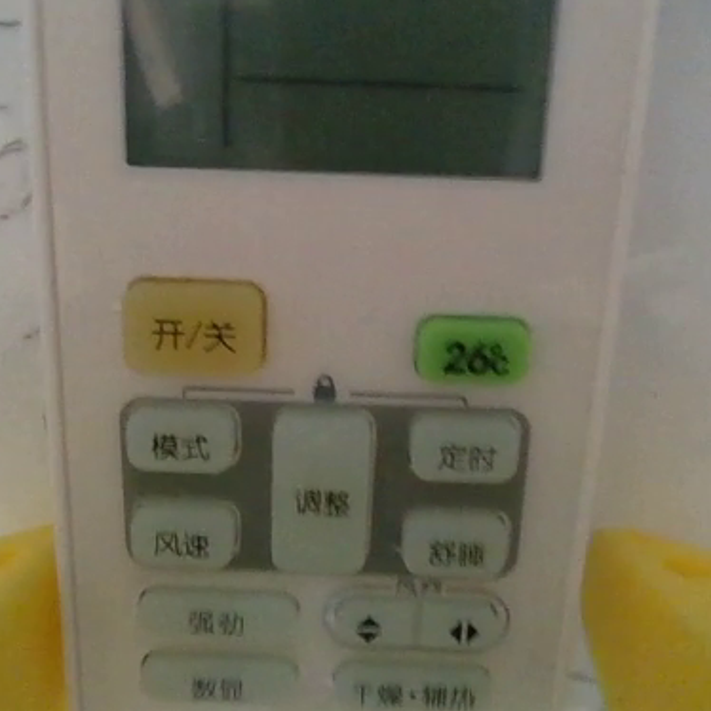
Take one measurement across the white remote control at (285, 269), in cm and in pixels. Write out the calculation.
True span: about 5.3 cm
Edges: (46, 269), (620, 269)
Span in the image = 620 - 46 = 574 px
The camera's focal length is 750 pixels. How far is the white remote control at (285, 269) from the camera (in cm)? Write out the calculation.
Depth = focal length * true span / span in the image = 750 * 5.3 / 574 = 6.9 cm
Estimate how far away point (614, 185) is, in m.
0.066
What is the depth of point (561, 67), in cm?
6.4
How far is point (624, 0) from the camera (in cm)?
6.2
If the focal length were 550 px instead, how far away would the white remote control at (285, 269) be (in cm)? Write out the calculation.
Depth = focal length * true span / span in the image = 550 * 5.3 / 574 = 5.1 cm
